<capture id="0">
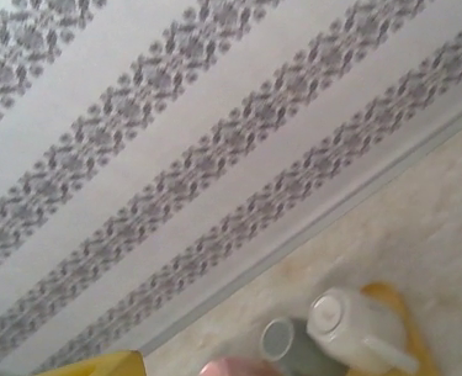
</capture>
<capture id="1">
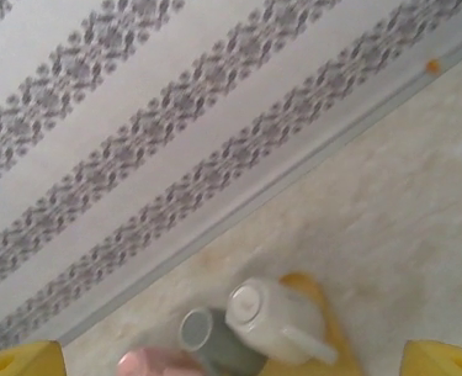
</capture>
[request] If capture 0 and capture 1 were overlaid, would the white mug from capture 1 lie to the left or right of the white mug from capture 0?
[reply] left
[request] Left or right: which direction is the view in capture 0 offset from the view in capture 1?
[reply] left
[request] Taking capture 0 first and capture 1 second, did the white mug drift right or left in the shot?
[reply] left
